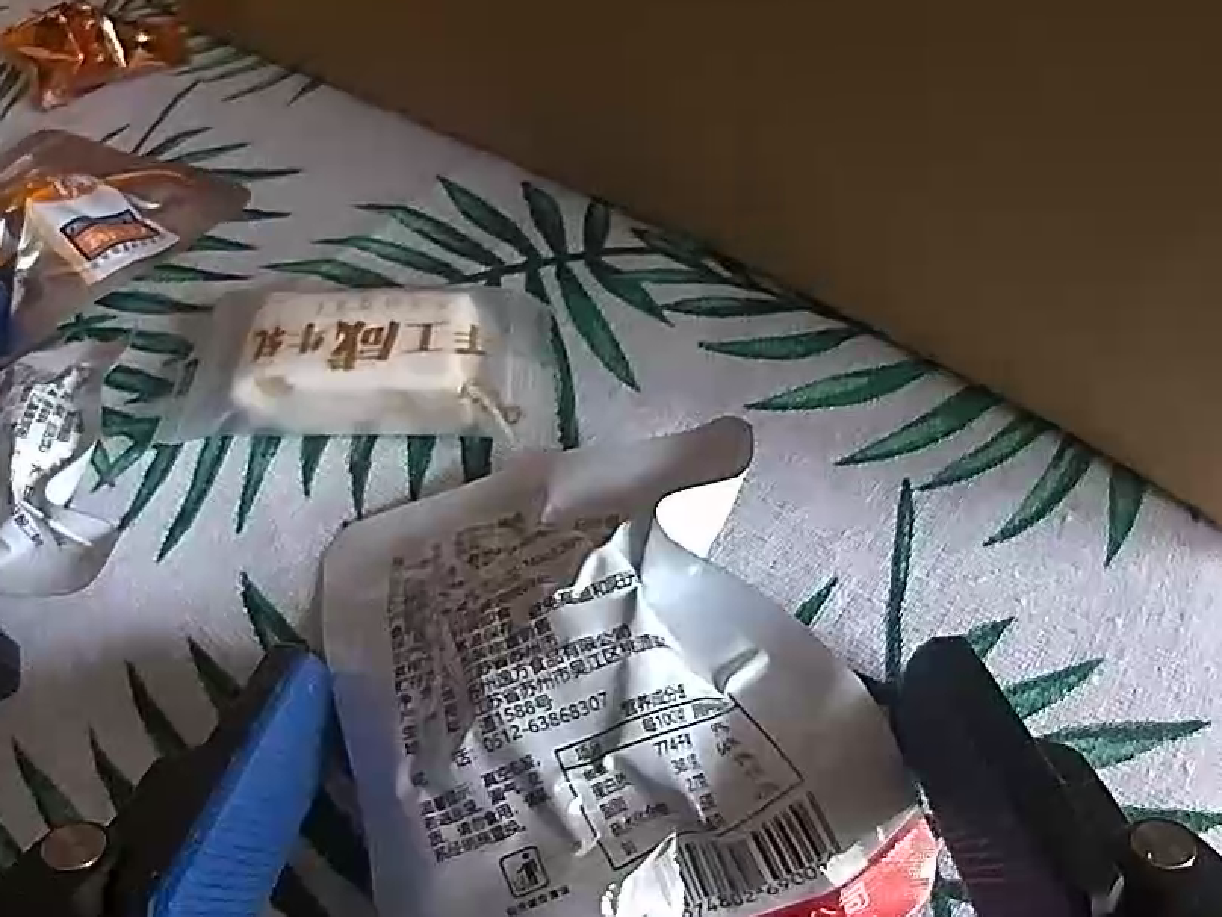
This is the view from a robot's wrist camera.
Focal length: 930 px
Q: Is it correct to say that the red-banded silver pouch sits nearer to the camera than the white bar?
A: Yes
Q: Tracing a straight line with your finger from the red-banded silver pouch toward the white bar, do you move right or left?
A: Left
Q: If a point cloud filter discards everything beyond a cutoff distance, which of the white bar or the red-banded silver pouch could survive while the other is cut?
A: The red-banded silver pouch
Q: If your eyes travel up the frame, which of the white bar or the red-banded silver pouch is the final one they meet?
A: The white bar
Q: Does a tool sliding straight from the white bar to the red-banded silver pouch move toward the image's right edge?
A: Yes
